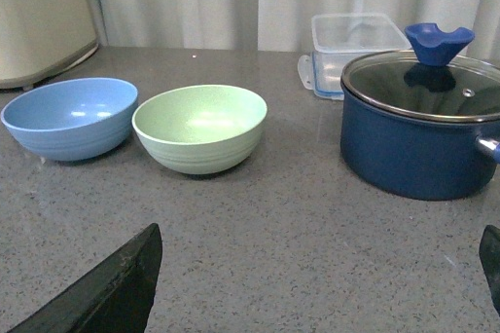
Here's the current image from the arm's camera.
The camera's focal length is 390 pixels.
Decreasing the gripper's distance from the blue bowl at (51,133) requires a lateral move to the left.
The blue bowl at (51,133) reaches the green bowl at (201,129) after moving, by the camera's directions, 4.8 in right, 0.3 in up and 3.4 in forward.
